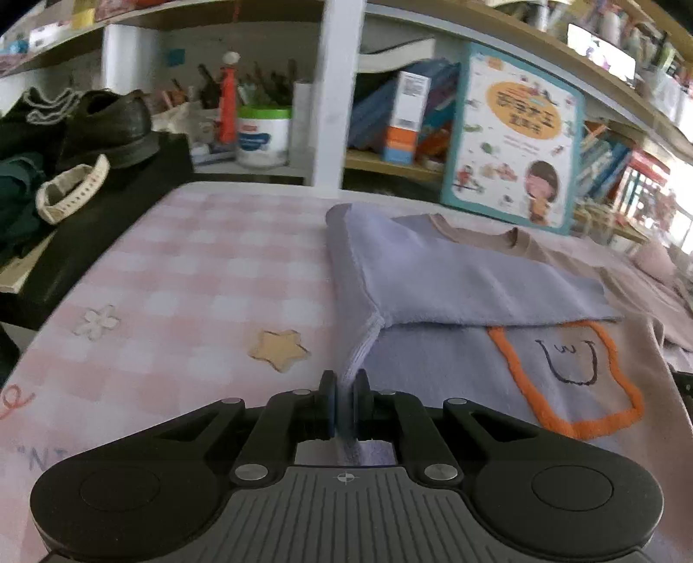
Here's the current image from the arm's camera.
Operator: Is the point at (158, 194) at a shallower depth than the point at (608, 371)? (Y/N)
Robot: N
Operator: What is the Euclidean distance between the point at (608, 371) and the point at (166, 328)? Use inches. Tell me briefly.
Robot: About 13.2 inches, straight-line.
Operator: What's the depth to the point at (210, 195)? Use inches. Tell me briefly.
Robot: 14.9 inches.
